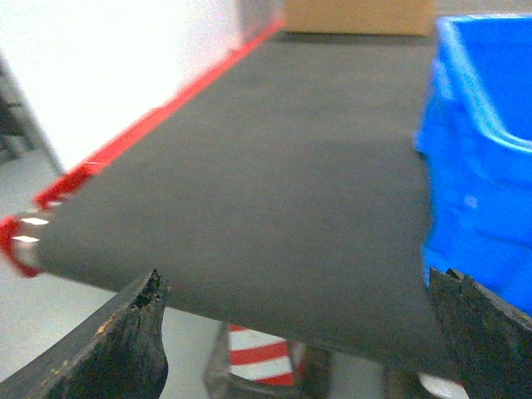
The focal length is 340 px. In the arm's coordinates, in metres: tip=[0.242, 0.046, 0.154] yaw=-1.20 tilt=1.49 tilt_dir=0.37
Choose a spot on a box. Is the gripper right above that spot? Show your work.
Box: at (478, 150)
Going straight down, the gripper lands: below the picture
Gap right in the picture ≈ 0.126 m
Gap up in the picture ≈ 0.134 m
Picture right, in the arm's axes = (cos(yaw), sin(yaw)) = (cos(-1.20), sin(-1.20)) = (0.362, -0.932)
Picture up, in the arm's axes = (-sin(yaw), cos(yaw)) = (0.932, 0.362)
Move = gap right × picture right + gap up × picture up = 0.126 × (0.362, -0.932) + 0.134 × (0.932, 0.362) = (0.171, -0.069) m
Target = tip + move = (0.242, 0.046) + (0.171, -0.069) = (0.413, -0.023) m
Distance to move = √(0.171² + (-0.069)²) = 0.184 m
Lined up (within 0.02 m)? 0.184 ≥ 0.02, so no
